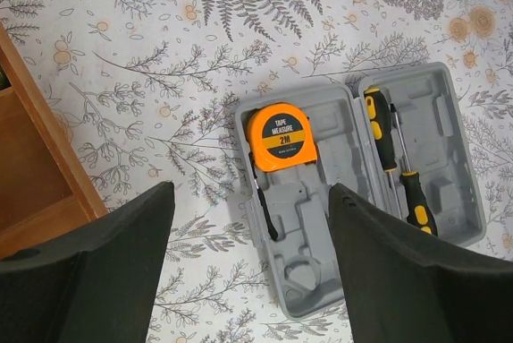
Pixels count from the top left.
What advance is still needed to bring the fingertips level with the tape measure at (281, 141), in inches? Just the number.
4.7
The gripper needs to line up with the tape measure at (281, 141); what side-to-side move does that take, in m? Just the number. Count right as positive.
0.024
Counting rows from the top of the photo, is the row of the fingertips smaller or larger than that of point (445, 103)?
larger
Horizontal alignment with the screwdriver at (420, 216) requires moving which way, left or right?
right
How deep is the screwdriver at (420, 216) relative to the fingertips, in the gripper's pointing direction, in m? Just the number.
0.089
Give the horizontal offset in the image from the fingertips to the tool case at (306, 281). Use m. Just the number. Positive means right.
0.049
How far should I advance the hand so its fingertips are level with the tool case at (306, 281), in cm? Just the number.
3.0
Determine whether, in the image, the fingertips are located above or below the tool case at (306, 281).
above
